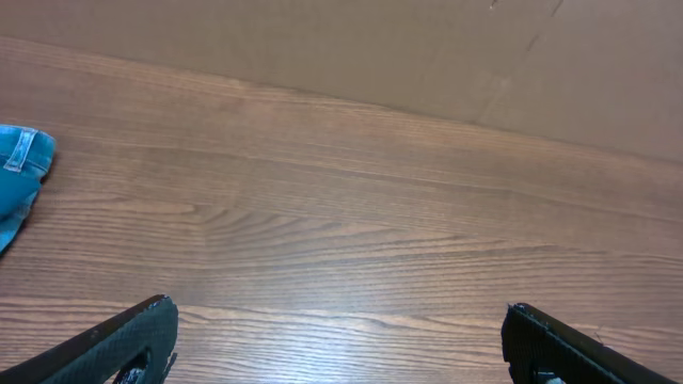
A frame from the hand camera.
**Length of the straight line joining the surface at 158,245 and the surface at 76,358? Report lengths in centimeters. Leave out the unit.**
36

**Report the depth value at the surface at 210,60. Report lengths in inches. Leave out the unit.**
21

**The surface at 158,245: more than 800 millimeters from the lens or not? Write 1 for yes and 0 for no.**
0

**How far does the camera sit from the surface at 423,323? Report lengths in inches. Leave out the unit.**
16

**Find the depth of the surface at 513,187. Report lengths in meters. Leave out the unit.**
0.60

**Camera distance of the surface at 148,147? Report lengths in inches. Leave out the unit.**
18

